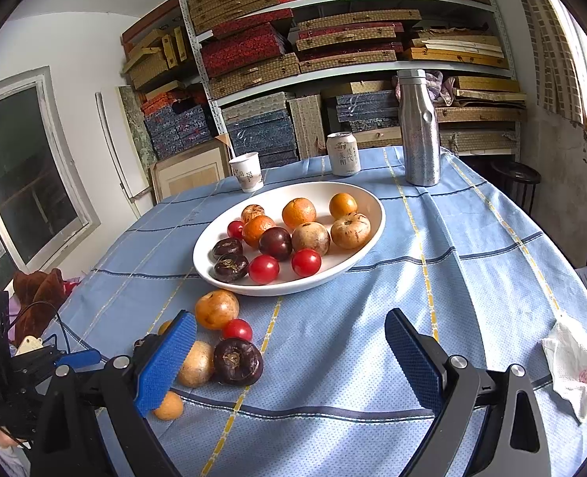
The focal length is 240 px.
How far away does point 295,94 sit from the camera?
4.258 ft

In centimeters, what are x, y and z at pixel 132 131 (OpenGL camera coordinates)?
(-113.9, 76.7, -132.0)

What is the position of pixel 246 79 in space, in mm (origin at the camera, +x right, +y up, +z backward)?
(-263, 899, -1133)

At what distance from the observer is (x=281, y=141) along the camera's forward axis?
1359mm

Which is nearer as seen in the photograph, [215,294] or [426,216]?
[215,294]

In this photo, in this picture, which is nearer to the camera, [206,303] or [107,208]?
[206,303]

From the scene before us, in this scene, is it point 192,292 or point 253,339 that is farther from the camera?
point 192,292

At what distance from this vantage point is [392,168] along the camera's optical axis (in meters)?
0.49

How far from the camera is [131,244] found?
1.613 ft

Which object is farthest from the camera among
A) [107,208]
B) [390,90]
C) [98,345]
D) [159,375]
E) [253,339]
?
[107,208]

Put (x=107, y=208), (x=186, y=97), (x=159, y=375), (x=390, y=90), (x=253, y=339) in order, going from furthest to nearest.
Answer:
(x=186, y=97) → (x=107, y=208) → (x=390, y=90) → (x=253, y=339) → (x=159, y=375)

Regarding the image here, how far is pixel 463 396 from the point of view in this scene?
0.05 meters

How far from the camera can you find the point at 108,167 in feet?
3.85

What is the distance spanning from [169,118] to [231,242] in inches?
62.32

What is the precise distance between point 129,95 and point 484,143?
234.0 centimetres

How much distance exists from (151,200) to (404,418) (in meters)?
1.86

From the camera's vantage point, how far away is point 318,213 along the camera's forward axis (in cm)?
37.6

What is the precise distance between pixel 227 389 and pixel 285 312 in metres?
0.10

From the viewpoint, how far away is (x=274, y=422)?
136mm

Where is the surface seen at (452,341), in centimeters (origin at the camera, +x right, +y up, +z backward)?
(12.9, -8.2, -15.2)

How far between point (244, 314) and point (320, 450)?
0.16m

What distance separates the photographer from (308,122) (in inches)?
50.78

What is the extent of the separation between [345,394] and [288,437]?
0.163 feet
